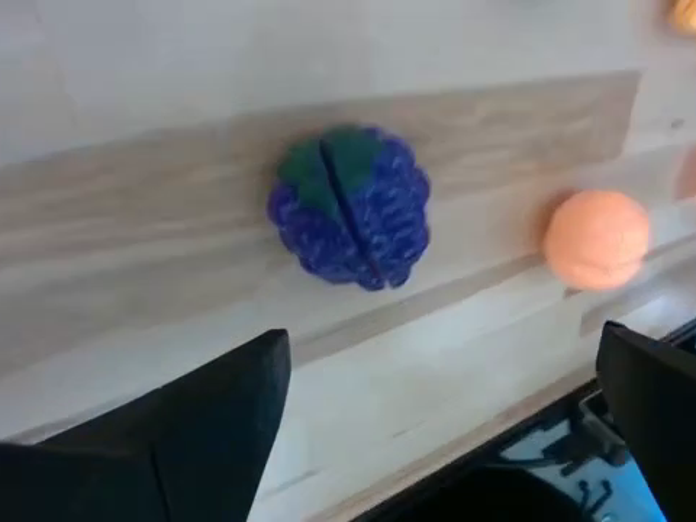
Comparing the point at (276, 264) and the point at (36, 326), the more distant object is the point at (276, 264).
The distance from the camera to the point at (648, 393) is 81 millimeters.
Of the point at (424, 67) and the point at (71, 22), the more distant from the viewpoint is the point at (424, 67).
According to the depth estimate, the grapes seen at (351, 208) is 129 millimeters from the camera.
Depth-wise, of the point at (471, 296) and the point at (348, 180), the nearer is the point at (348, 180).
